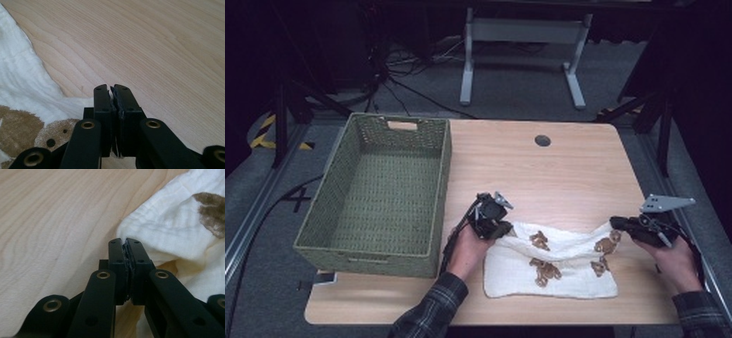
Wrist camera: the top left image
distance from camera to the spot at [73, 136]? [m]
0.061 meters
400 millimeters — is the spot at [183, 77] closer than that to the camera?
yes
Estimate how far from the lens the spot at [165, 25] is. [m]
0.222 meters
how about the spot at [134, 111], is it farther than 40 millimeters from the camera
yes
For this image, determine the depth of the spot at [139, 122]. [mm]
75 millimeters
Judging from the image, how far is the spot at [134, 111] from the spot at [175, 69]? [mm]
128 millimeters
